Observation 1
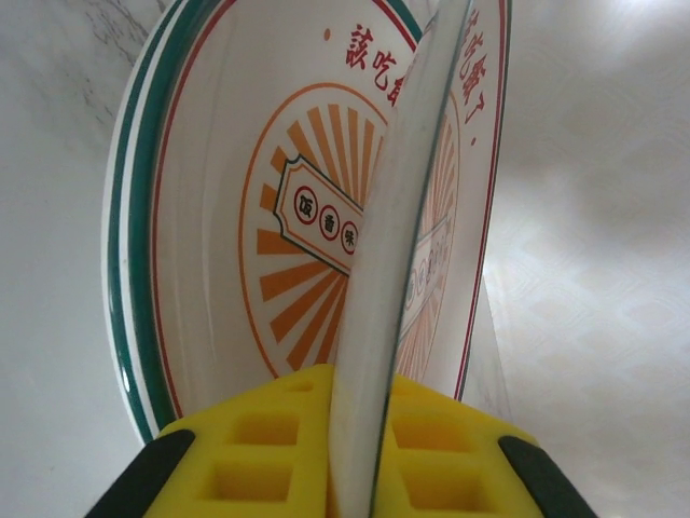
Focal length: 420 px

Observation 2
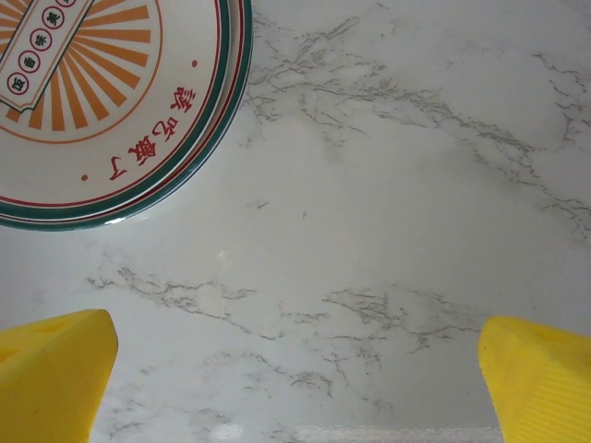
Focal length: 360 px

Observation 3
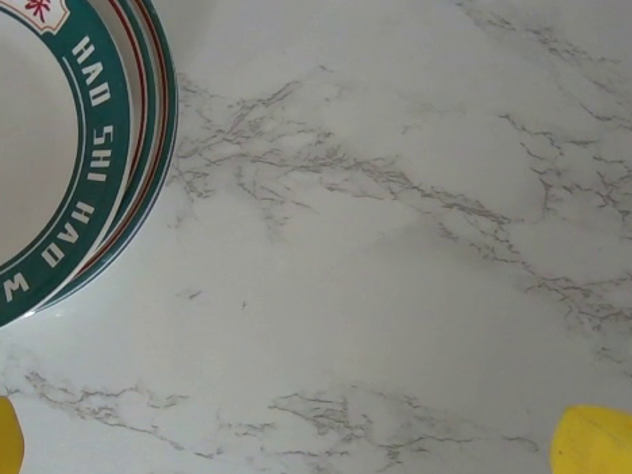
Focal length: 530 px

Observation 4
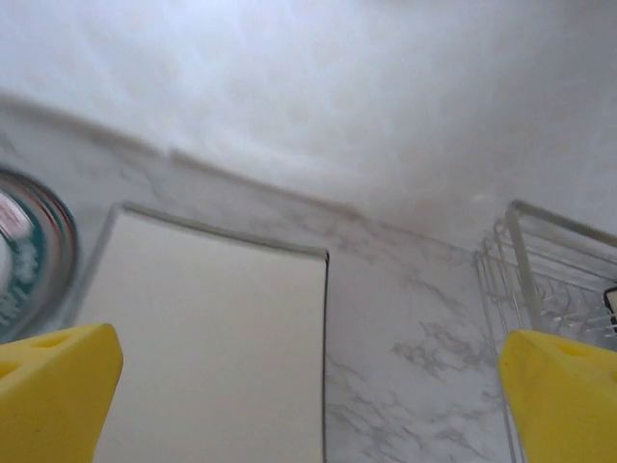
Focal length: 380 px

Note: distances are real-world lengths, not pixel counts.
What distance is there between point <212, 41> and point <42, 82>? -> about 19.1 centimetres
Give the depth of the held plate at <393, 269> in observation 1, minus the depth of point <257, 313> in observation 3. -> -20.1 centimetres
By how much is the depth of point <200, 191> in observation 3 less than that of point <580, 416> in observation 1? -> 15.0 centimetres
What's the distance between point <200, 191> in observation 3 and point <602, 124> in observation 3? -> about 20.6 centimetres
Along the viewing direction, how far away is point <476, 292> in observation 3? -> about 26.5 centimetres
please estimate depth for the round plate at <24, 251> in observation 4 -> about 29.8 centimetres
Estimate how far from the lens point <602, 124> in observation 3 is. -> about 27.8 centimetres
